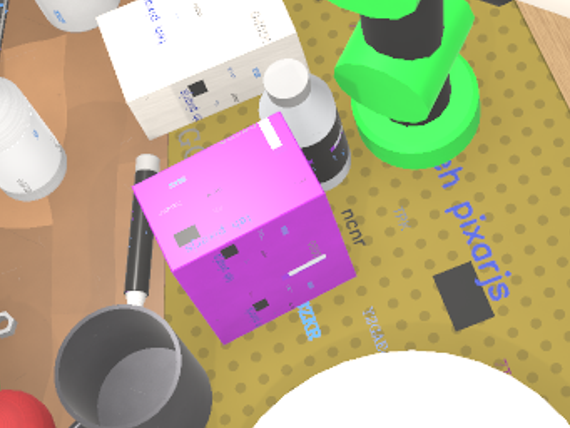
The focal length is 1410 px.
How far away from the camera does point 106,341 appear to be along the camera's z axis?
96.6 cm

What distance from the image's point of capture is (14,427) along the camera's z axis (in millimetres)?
938

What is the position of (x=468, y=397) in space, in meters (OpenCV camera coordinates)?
(0.122, 0.122, 0.940)

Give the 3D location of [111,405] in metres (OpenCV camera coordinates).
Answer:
(-0.121, 0.133, 0.990)

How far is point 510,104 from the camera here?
1032 millimetres

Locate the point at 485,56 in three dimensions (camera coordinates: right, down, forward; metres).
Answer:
(0.150, -0.118, 1.051)

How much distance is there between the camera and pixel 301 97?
36.48 inches

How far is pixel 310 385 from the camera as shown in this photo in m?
0.958

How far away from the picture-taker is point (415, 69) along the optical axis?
911 millimetres

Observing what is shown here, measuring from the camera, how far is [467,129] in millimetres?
1000

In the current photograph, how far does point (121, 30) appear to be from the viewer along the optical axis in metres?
1.039

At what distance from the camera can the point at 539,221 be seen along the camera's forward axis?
0.992m
